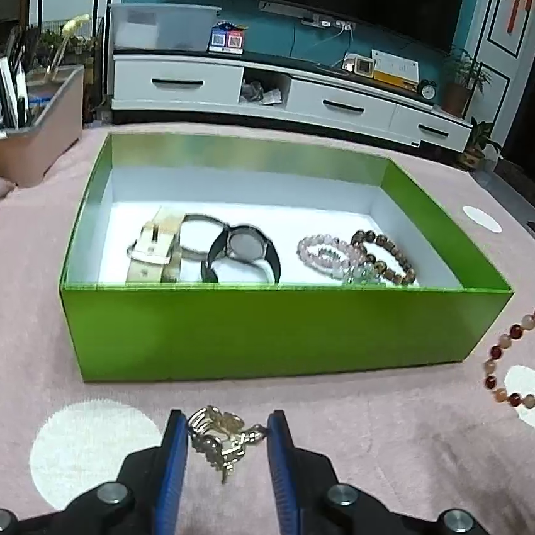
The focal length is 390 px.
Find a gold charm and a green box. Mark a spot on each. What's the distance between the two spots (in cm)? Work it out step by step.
Gold charm: pixel (219, 435), depth: about 11.6 cm
Green box: pixel (129, 330), depth: about 18.2 cm
Offset in the image plane: about 5.4 cm
Depth offset = 18.2 - 11.6 = 6.6 cm
Total distance = sqrt(offset in the image plane^2 + depth offset^2) = sqrt(5.4^2 + 6.6^2) = 8.5 cm
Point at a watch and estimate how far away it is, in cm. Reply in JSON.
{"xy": [241, 242], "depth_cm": 28.7}
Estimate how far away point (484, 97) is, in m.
1.846
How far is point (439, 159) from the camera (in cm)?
201.9
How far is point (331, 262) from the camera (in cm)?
30.0
